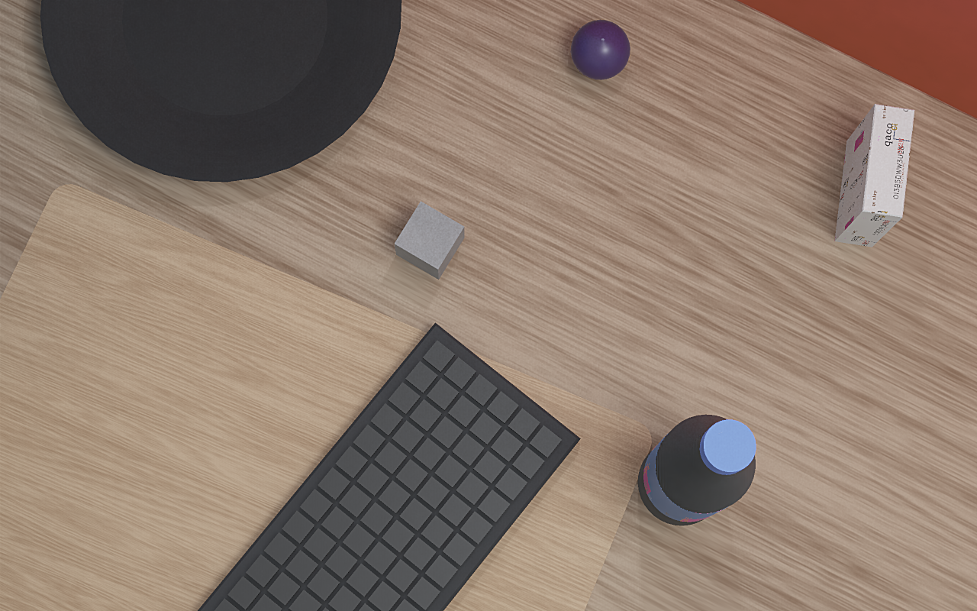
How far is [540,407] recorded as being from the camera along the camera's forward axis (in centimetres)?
123.6

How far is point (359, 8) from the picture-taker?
1.29 metres

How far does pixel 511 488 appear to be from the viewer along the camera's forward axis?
122.0 centimetres

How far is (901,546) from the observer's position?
123.4 cm

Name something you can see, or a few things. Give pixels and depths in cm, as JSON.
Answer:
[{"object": "bottle", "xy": [698, 470], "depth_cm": 105.6}, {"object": "box", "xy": [875, 176], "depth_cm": 119.0}]

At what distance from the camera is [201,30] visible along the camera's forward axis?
1293 mm

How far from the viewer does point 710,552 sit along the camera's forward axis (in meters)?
1.23

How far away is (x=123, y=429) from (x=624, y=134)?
41.4 cm

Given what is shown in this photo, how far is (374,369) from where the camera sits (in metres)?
1.25

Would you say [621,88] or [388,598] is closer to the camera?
[388,598]

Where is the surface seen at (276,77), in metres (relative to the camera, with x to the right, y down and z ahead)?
(-0.153, -0.165, 1.287)

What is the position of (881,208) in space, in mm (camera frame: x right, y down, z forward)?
(263, -65, 1186)

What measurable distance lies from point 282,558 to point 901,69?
2.118 feet

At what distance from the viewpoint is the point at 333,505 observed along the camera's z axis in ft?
4.00

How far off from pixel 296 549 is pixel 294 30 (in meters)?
0.38

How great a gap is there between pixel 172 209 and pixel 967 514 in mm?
600
